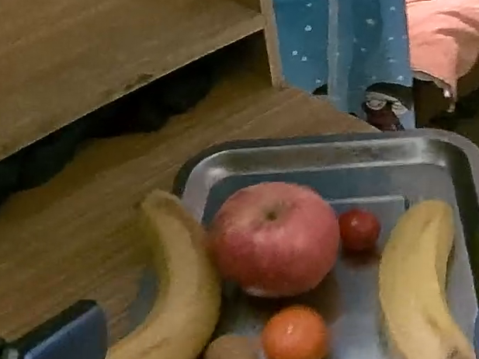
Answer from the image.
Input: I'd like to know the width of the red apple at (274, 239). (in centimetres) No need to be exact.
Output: 7 centimetres.
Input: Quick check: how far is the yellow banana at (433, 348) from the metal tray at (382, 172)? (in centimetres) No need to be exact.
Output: 16 centimetres.
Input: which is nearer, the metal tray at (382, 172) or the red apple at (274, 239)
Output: The red apple.
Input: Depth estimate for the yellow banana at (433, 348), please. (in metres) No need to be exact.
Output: 0.25 metres.
